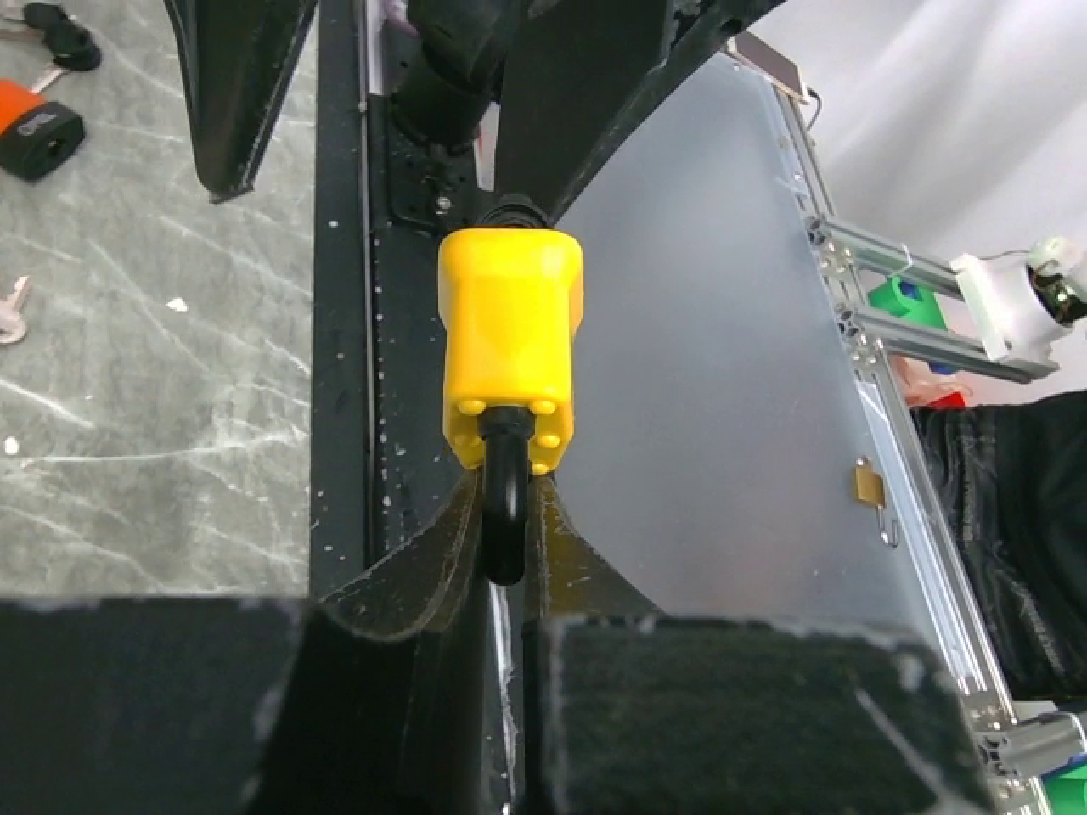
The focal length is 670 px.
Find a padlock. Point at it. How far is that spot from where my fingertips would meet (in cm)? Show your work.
Where the fingertips would meet: pixel (514, 491), depth ≈ 14.9 cm
Padlock: pixel (43, 131), depth ≈ 34.0 cm
Ahead = object depth - fingertip depth = 34.0 - 14.9 = 19.1 cm
Right of the fingertips ≈ -25.2 cm
Down from the fingertips ≈ -16.3 cm
Straight-line distance = sqrt(ahead^2 + right^2 + down^2) = sqrt(19.1^2 + (-25.2)^2 + (-16.3)^2) = 35.6 cm
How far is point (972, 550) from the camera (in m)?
0.793
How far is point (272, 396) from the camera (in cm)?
37.2
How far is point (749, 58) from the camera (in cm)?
84.6
